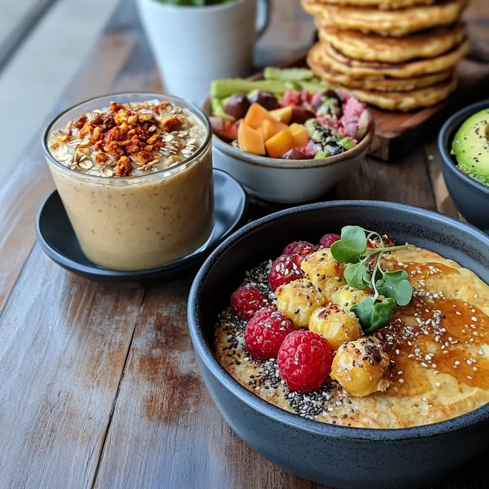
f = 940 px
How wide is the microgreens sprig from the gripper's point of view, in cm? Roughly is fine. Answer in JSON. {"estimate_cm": 4}
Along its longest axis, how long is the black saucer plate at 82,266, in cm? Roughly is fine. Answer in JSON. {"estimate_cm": 12}
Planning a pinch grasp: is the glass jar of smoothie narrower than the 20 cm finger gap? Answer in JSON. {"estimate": true}
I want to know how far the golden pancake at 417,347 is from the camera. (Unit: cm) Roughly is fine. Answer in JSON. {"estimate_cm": 49}
